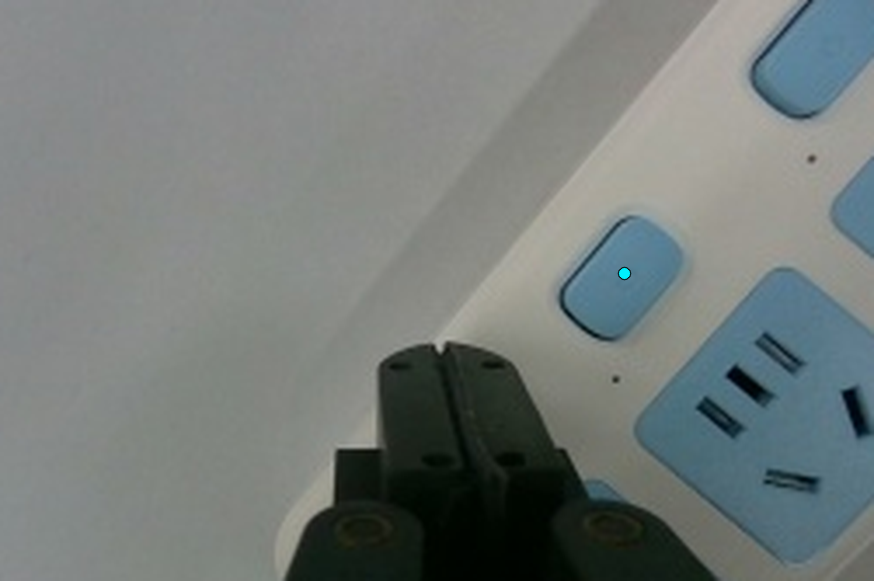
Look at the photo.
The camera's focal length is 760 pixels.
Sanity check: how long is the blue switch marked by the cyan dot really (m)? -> 0.018 metres.
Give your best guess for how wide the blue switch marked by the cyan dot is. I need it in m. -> 0.012 metres.
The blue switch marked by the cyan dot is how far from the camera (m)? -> 0.113 metres.
